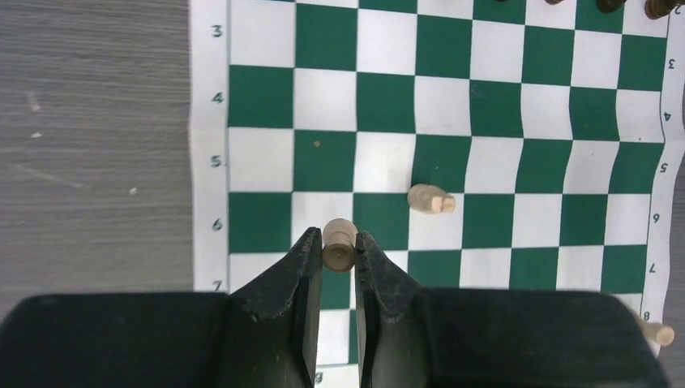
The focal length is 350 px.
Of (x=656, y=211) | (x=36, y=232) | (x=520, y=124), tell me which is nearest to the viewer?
(x=36, y=232)

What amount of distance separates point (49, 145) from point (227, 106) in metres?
0.096

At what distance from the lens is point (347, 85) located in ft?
0.687

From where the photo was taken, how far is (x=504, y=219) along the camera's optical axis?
23.4 centimetres

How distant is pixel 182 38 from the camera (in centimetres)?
19.4

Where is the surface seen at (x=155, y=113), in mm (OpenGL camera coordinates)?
(-105, 45, -195)

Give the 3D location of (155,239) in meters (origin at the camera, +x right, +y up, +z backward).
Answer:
(-0.107, -0.026, -0.199)

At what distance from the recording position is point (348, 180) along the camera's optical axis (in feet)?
0.702

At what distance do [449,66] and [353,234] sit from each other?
5.21 inches

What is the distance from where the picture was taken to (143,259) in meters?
0.199

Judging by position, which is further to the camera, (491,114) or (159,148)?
(491,114)

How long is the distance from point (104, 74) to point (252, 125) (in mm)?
83

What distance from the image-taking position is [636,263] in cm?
25.5

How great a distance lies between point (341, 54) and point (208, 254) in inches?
5.55

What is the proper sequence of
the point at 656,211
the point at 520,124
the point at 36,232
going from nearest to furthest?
the point at 36,232, the point at 520,124, the point at 656,211

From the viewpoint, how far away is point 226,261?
206 mm

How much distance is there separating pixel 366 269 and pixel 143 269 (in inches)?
6.29

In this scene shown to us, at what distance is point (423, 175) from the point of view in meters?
0.221

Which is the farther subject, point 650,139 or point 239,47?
point 650,139

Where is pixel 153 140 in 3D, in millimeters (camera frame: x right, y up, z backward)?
(-106, 30, -196)

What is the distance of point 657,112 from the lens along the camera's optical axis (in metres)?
0.247

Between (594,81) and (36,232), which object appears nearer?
(36,232)

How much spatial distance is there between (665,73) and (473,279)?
201mm
